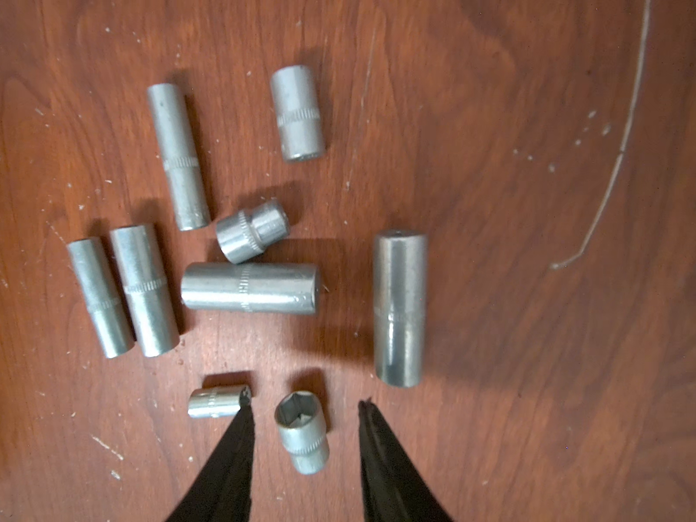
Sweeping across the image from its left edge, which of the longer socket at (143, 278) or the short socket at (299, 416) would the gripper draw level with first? The longer socket
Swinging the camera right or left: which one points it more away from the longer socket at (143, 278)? Right
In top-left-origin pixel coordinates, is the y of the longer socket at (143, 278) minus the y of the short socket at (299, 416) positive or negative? Negative
